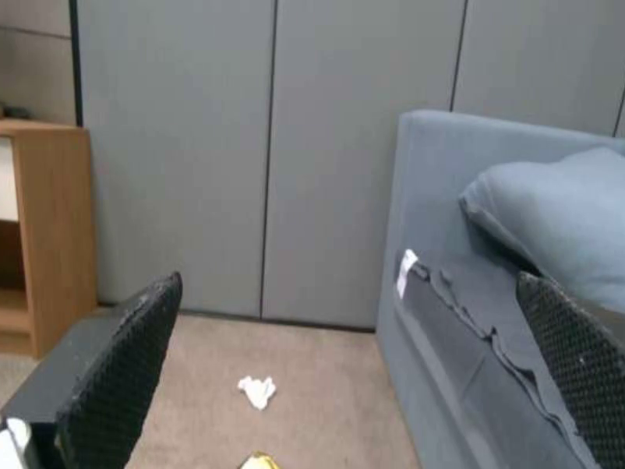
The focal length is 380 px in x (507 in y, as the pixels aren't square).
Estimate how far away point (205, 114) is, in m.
1.24
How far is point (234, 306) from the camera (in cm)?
141.9
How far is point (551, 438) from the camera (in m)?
0.43
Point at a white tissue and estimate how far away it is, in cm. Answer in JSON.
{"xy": [258, 389], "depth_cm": 100.2}
